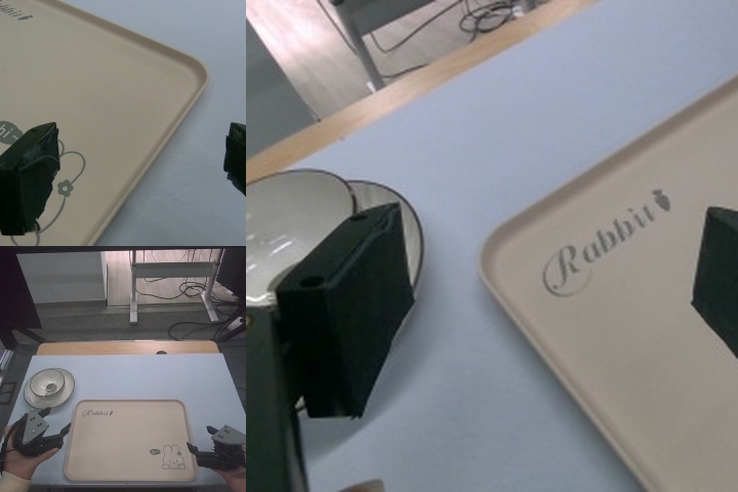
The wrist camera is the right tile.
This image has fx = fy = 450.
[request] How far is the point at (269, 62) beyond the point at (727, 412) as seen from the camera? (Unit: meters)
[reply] About 1.30 m.
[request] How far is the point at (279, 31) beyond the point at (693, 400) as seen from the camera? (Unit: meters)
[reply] About 2.46 m.
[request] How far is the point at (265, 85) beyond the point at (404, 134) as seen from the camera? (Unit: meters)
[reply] About 1.11 m.
